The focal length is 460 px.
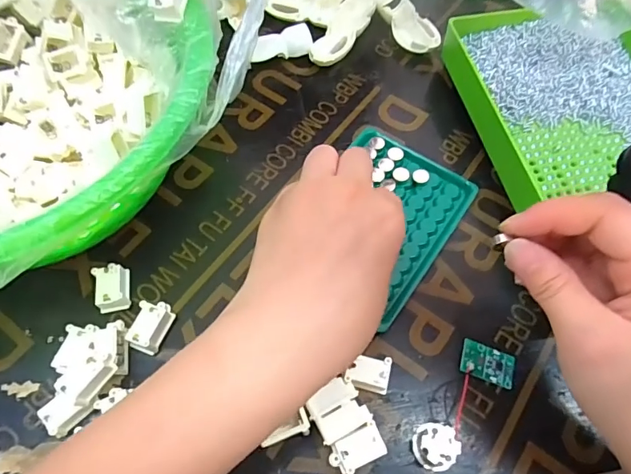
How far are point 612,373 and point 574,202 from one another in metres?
0.069

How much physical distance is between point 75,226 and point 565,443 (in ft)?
0.905

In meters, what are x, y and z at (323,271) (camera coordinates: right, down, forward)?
(0.004, 0.015, 0.198)

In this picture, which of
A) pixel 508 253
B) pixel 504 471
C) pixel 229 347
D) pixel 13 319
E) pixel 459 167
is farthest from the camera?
pixel 459 167

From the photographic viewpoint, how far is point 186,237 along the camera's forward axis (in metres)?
0.306

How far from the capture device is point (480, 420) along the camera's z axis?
0.256m

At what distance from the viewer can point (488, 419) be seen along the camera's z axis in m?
0.257

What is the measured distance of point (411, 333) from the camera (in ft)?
0.914

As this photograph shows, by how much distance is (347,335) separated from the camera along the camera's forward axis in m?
0.199

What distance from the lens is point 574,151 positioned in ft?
1.080

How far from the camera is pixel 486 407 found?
260 millimetres

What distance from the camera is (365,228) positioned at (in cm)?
21.0

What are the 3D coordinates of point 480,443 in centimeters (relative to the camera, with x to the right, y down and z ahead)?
(9.0, 11.3, 25.0)

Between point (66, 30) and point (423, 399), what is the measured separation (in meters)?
0.324

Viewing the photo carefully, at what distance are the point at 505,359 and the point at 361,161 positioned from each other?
0.145 metres

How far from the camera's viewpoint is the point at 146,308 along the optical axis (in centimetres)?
26.7

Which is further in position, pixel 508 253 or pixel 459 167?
pixel 459 167

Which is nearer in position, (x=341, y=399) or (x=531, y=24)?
(x=341, y=399)

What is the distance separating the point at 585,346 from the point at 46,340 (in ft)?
0.934

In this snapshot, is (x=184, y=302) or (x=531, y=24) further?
(x=531, y=24)

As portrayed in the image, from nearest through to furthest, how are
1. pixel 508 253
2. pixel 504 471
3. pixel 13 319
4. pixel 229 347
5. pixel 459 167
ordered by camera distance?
pixel 229 347
pixel 508 253
pixel 504 471
pixel 13 319
pixel 459 167

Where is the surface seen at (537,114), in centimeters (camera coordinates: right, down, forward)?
(16.5, -9.1, 34.0)

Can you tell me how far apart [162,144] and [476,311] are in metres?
0.210
